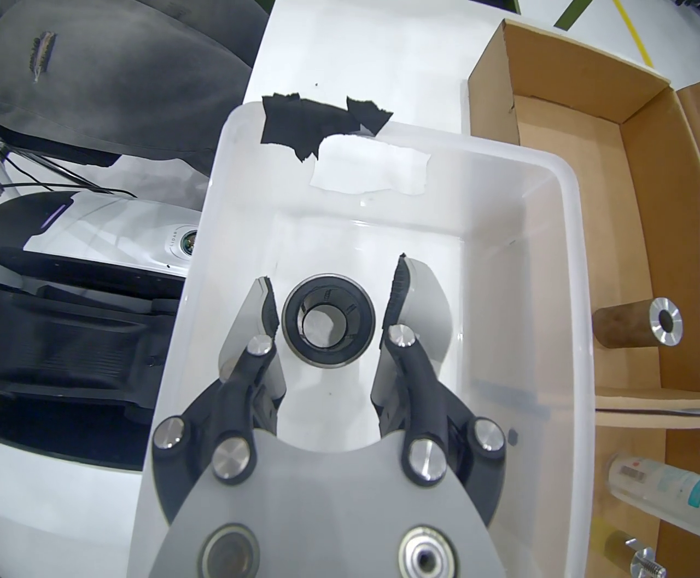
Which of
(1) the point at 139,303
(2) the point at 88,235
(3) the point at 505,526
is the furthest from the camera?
(1) the point at 139,303

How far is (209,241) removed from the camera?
11.9 centimetres

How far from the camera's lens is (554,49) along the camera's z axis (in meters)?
0.23

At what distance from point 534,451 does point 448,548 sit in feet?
0.43

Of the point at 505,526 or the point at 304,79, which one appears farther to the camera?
the point at 304,79

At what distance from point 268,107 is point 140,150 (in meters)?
0.37

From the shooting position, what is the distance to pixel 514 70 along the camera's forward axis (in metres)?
0.25

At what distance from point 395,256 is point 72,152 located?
0.50 meters

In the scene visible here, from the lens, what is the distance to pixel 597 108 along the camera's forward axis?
27.3cm

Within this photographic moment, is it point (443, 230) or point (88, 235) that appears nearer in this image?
point (443, 230)

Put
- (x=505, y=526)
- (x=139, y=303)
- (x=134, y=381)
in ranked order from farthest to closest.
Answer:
(x=139, y=303)
(x=134, y=381)
(x=505, y=526)

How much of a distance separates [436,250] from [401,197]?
0.07 m

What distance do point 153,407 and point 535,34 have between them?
74.1 cm

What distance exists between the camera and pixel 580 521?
4.08 inches

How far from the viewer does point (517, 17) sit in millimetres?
317

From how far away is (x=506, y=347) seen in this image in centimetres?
17.0

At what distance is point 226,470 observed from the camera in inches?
2.12

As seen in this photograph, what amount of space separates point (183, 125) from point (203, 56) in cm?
9.4

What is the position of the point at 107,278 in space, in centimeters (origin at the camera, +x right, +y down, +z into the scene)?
(-42.5, -0.2, 46.0)

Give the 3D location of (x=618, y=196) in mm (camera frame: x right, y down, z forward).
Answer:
(301, -90, 261)

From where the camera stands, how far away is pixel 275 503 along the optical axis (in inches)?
1.99

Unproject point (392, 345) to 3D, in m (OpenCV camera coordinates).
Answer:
(0.017, 0.022, 0.087)

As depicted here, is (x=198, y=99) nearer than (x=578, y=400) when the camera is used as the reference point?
No
